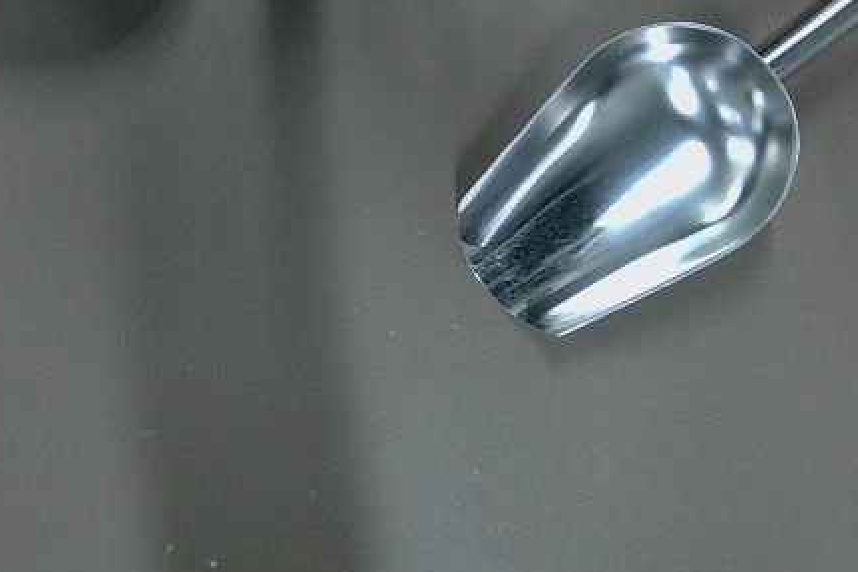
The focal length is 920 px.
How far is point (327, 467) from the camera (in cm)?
40.0
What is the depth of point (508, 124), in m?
0.411
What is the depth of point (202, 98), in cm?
40.7
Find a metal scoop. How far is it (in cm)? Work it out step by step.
Location: (661, 154)
Edge pixels: (645, 26), (793, 174)
Span in pixels = √((793 − 645)² + (174 − 26)²) = 209 px
Physical span ≈ 8.4 cm
Distance from the camera = focal length × physical span ÷ span in pixels = 920 × 8.4 ÷ 209 = 37.0 cm
